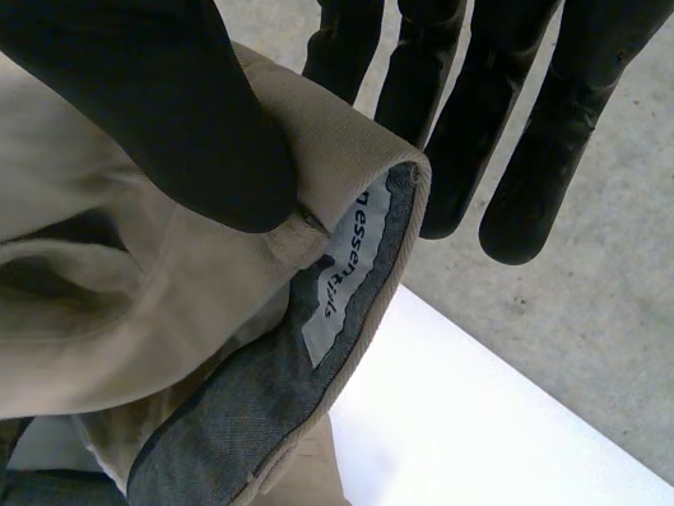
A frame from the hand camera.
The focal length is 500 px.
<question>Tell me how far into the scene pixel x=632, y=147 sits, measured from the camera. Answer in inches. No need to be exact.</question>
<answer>22</answer>
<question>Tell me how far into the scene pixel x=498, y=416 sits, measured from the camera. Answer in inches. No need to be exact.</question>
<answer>19</answer>
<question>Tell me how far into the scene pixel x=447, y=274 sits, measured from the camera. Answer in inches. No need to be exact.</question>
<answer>26</answer>
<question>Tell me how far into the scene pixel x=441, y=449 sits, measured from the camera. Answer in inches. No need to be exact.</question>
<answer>15</answer>
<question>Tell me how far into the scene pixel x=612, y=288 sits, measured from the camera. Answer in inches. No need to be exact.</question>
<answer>23</answer>
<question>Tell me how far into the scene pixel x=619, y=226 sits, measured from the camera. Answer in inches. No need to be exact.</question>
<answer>23</answer>
